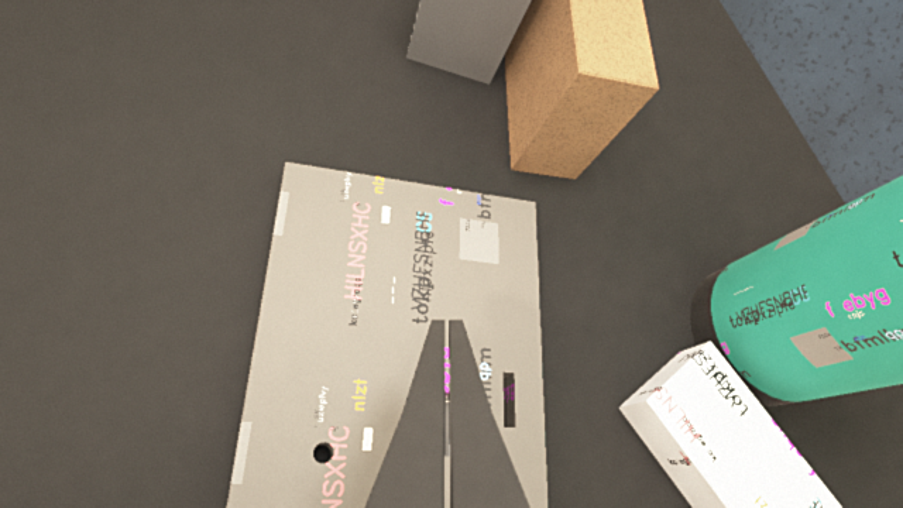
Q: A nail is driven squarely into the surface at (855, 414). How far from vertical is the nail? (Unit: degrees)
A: about 0°
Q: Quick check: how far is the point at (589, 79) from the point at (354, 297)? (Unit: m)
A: about 0.122 m
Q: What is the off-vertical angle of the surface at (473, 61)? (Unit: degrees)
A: about 0°
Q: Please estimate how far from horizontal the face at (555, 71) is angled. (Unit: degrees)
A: about 90°
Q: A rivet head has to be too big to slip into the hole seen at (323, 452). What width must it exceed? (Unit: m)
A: about 0.007 m
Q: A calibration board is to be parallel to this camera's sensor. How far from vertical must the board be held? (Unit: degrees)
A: about 62°
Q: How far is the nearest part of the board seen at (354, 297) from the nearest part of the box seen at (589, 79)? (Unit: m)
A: about 0.023 m
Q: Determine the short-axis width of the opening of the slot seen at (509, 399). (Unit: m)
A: about 0.005 m
